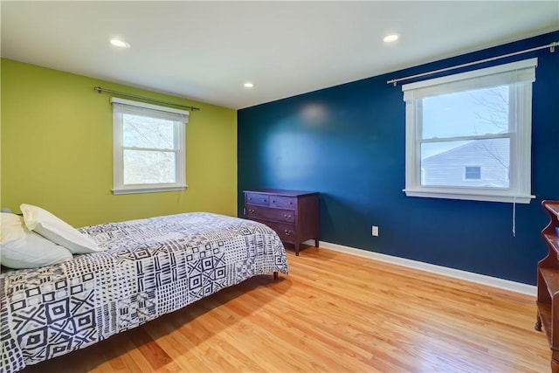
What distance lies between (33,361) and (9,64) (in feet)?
9.63

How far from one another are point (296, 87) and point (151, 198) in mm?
2620

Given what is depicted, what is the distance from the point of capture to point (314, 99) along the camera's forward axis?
3.81m

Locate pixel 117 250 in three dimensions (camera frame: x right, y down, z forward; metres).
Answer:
(-1.11, 0.44, 1.78)

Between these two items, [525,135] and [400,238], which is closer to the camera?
[525,135]

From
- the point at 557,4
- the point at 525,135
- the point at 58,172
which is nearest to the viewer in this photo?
the point at 557,4

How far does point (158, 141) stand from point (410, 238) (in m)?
3.65

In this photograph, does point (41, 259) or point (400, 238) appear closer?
point (41, 259)

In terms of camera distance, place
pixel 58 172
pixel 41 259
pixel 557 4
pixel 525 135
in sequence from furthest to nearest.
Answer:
pixel 58 172, pixel 525 135, pixel 557 4, pixel 41 259

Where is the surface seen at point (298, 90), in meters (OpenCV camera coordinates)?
(0.27, -1.40, 3.78)

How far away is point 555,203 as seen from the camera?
74.4 inches

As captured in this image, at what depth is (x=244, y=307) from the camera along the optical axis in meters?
2.17

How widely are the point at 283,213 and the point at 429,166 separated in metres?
1.86

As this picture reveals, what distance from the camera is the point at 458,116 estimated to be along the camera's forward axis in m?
2.71

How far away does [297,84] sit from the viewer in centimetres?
351

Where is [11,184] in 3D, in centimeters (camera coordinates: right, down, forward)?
(-277, -2, 269)

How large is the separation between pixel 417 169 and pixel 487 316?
152 cm

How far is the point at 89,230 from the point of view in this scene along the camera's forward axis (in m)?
2.31

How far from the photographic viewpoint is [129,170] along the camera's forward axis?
140 inches

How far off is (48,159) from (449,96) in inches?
174

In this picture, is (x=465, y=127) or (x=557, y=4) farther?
(x=465, y=127)

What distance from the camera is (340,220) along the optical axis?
3.65m

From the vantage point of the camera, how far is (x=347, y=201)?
356 centimetres
